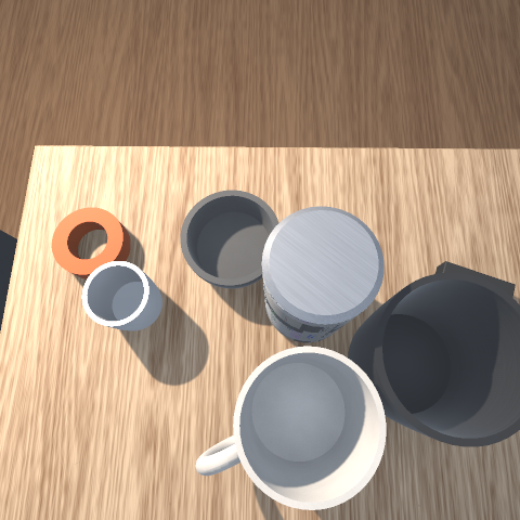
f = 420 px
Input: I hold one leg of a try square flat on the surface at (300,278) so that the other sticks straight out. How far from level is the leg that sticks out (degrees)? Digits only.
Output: 90
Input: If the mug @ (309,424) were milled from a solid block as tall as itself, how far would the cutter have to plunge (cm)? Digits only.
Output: 9.6
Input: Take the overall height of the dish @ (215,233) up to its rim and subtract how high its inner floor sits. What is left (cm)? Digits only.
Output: 2.5
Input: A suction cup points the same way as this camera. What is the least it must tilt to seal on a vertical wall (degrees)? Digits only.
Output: 74
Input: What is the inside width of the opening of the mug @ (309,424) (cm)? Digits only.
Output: 7.2
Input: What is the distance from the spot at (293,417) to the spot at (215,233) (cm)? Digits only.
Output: 15.6
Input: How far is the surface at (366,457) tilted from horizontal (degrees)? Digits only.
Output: 90
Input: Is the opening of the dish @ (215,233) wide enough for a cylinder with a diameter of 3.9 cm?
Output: Yes.
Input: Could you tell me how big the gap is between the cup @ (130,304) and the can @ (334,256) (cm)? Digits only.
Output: 8.1
